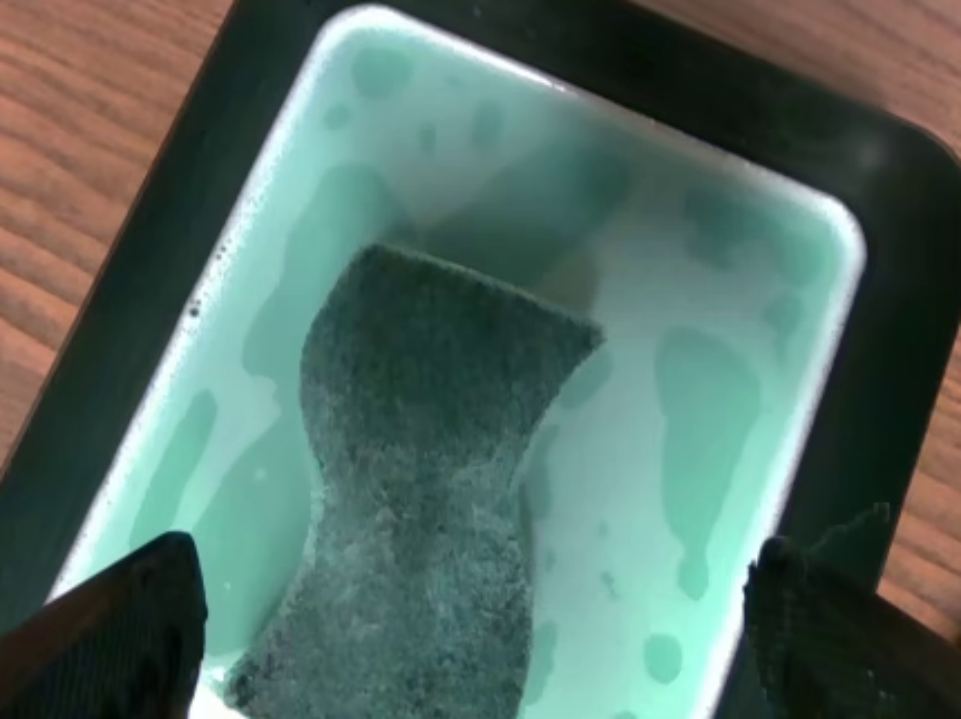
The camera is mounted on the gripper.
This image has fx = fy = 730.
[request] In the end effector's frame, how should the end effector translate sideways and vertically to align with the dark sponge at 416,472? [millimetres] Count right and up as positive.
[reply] [-13, -32]
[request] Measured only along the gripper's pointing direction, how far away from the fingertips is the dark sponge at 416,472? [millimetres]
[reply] 62
